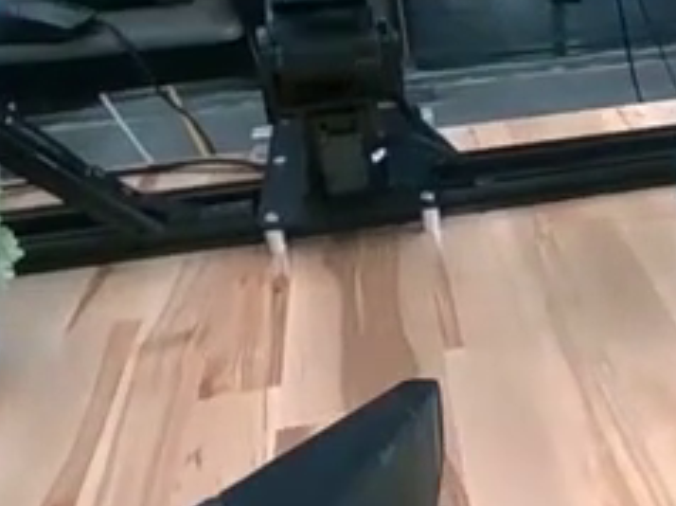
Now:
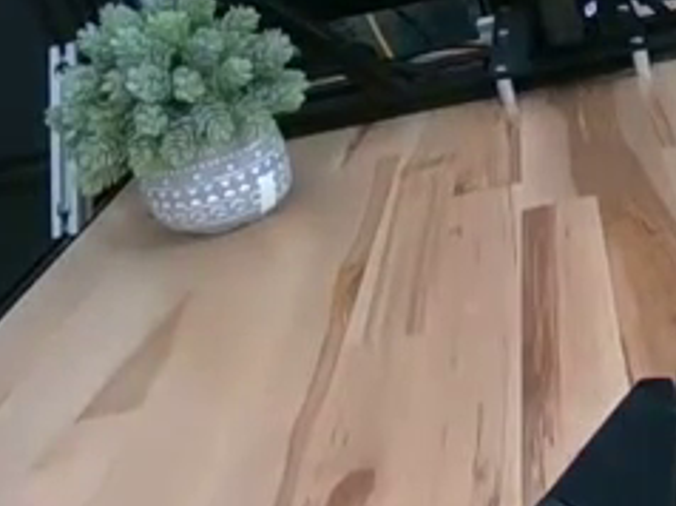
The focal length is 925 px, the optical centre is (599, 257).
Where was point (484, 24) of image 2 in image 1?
[260, 136]
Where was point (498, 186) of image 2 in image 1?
[253, 388]
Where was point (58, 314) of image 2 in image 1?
out of view
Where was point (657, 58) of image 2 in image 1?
[449, 214]
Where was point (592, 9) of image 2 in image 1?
[380, 155]
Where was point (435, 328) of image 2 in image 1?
out of view
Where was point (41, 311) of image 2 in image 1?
out of view
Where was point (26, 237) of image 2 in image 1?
out of view
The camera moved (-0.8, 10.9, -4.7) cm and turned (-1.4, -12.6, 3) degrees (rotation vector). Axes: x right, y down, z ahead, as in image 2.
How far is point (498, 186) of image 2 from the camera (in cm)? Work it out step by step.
Same point in image 1: (253, 388)
Lens distortion: small
Corrected for the turn = (253, 388) rotated by (1.4, 12.6, -3) degrees = (477, 370)
Parallax in y = 370 − 186 = 184 px
Pixels from centre = 370 − 257 = 113 px
Depth = (focal length × move down − pixels from centre × move ahead) / parallax = (925 × 10.9 − 113 × (-4.7)) / 184 = (10082.5 − (-531.1)) / 184 = 10613.6 / 184 = 57.7 cm
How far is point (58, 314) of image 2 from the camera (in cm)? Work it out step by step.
Same point in image 1: out of view, so can't triangulate
Depth by eye ≈ 52.7 cm
